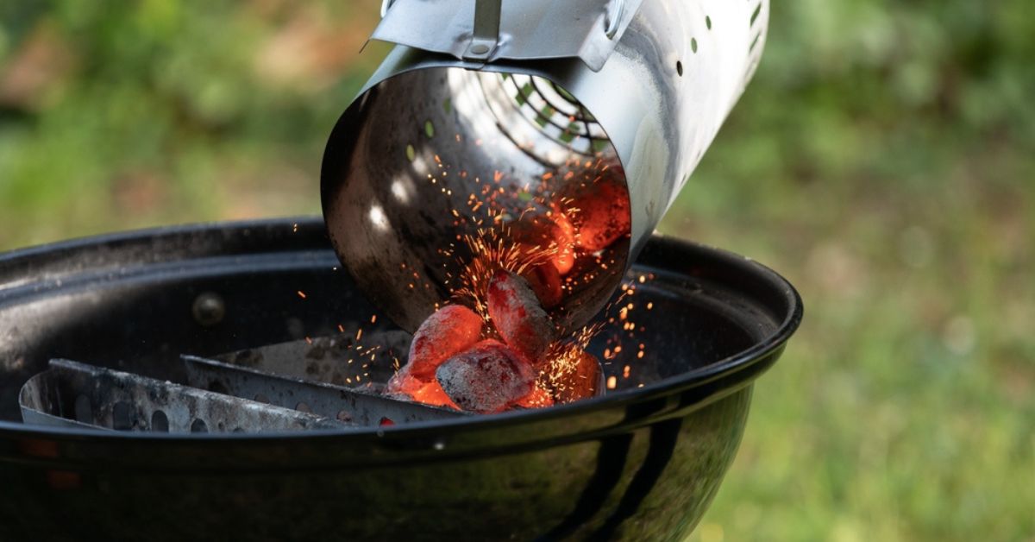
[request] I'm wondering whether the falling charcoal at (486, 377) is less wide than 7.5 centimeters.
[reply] Yes.
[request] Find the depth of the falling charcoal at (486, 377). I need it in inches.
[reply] 43.3 inches.
